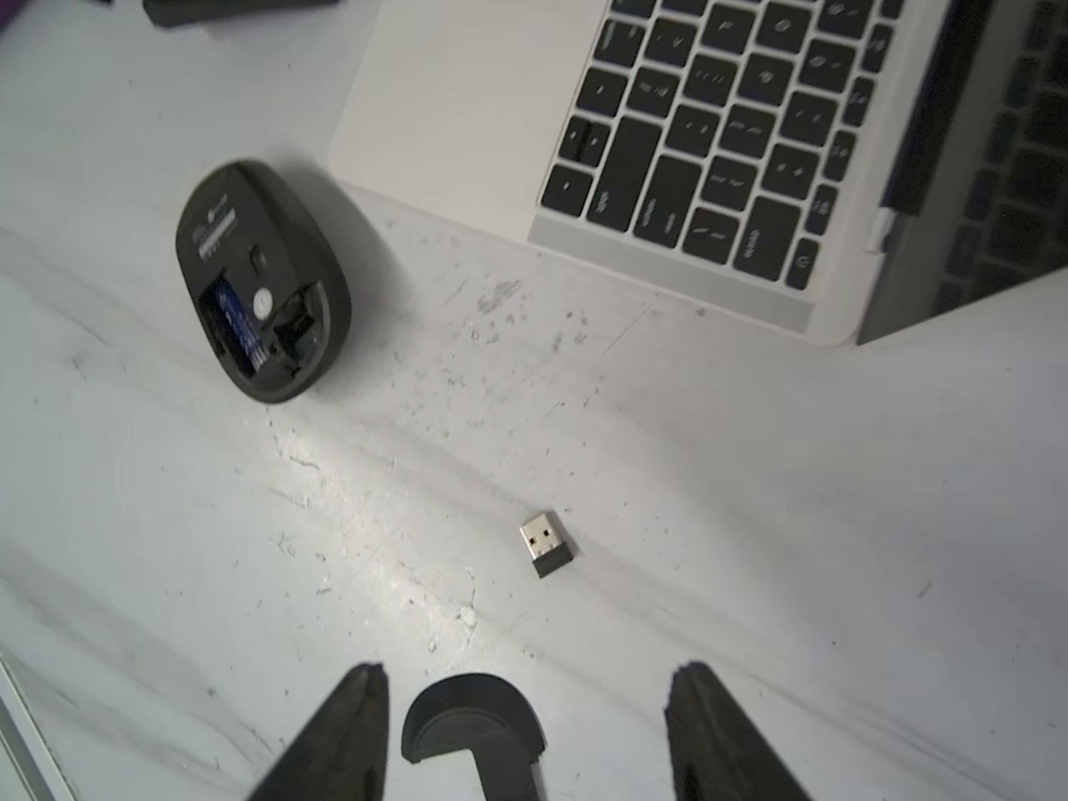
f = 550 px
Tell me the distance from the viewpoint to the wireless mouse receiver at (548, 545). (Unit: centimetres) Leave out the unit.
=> 20.6
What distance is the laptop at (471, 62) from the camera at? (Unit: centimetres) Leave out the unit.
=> 23.7
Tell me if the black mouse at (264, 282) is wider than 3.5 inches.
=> no
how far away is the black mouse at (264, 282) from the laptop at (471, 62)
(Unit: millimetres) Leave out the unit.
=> 124
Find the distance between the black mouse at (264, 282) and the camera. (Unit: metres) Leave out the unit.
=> 0.214
